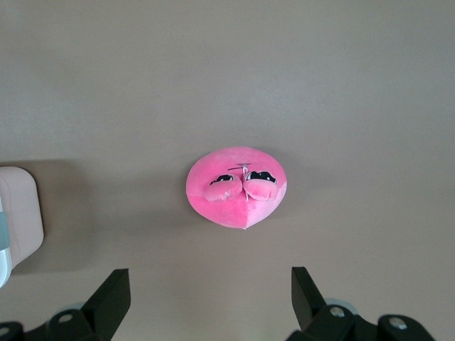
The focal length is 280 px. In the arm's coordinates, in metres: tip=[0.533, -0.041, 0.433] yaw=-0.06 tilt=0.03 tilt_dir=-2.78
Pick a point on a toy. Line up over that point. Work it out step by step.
Toy: at (236, 184)
Spot straight below the gripper: (224, 192)
Gap right in the image ~ 0.017 m
Gap up in the image ~ 0.009 m
Image right, in the arm's axes = (cos(yaw), sin(yaw)) = (cos(-0.06), sin(-0.06)) = (0.998, -0.060)
Image up, in the arm's axes = (-sin(yaw), cos(yaw)) = (0.060, 0.998)
Move = gap right * image right + gap up * image up = 0.017 * (0.998, -0.060) + 0.009 * (0.060, 0.998) = (0.018, 0.008) m
New position = tip + move = (0.533, -0.041) + (0.018, 0.008) = (0.551, -0.033) m
Distance to move = sqrt(0.018**2 + 0.008**2) = 0.01970 m
Lined up to begin with (within 0.02 m)? 0.01970 < 0.02, so yes
